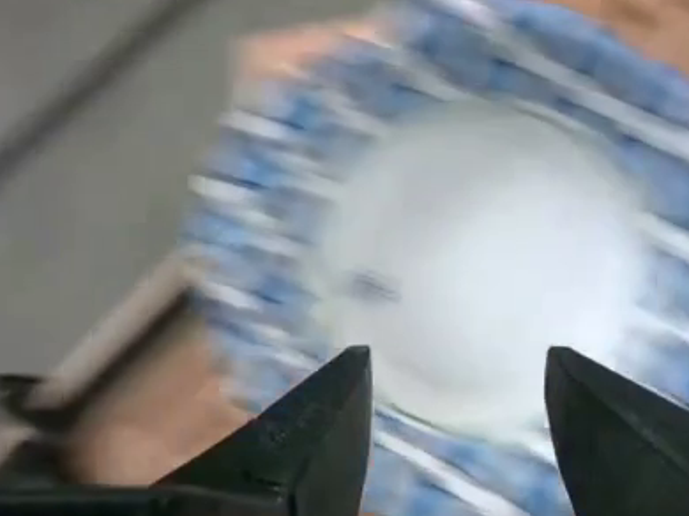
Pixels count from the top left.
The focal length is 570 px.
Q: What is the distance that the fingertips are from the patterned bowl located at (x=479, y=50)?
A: That's about 6.5 inches.
